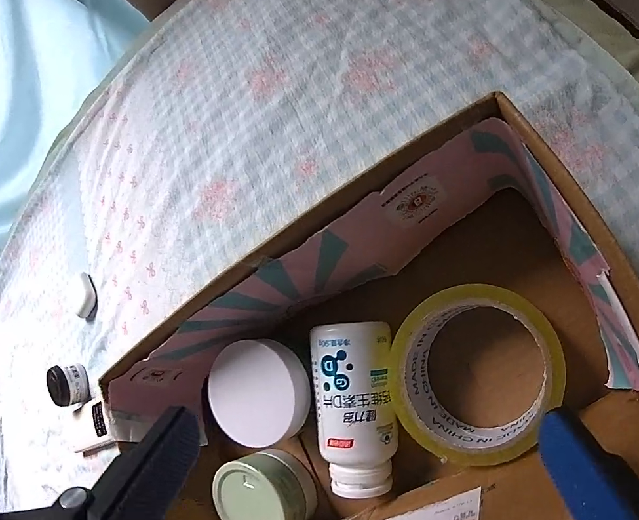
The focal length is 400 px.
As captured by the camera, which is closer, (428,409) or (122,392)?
(428,409)

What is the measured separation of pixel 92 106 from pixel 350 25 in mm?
441

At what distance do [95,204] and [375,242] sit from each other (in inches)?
17.20

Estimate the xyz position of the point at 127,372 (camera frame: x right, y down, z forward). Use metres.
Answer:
(-0.137, 0.075, 0.254)

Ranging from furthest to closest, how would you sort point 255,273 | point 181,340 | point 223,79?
1. point 223,79
2. point 181,340
3. point 255,273

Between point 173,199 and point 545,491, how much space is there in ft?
1.269

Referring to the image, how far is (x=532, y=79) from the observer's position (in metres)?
0.227

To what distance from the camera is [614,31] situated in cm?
21.7

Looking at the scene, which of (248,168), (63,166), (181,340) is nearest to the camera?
(181,340)

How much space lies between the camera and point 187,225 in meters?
0.367

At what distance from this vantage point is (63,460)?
0.467 m

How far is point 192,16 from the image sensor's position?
1.479ft

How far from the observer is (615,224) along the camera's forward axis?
0.188m

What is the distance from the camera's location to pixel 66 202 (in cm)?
53.9

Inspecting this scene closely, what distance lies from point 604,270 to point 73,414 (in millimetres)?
570

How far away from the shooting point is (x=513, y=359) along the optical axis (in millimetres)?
207

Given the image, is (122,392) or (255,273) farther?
(122,392)

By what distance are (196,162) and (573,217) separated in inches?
13.29

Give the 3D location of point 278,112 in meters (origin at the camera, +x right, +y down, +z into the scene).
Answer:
(-0.037, -0.128, 0.332)

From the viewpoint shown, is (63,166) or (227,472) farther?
(63,166)

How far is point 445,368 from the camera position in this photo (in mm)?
227

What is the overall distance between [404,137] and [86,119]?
1.711 feet

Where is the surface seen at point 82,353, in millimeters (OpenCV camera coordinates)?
(-314, 112, 452)
